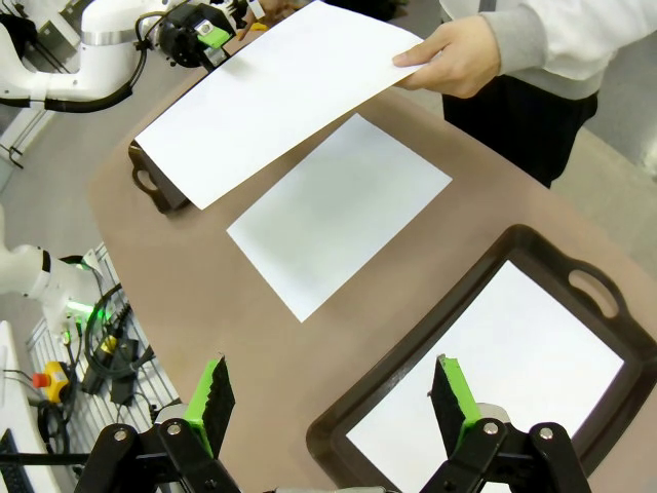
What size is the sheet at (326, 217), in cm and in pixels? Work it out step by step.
Actual size ~ 29.4 cm
Opposite edges: (263, 276), (404, 145)
Size in the image = sqrt((404 - 263)**2 + (276 - 145)**2) = 192 px
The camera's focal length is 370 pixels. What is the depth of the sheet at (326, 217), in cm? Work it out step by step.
Depth = focal length * actual size / size in the image = 370 * 29.4 / 192 = 56.7 cm
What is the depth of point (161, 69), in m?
2.455
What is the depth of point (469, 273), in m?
0.432
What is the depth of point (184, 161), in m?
0.359
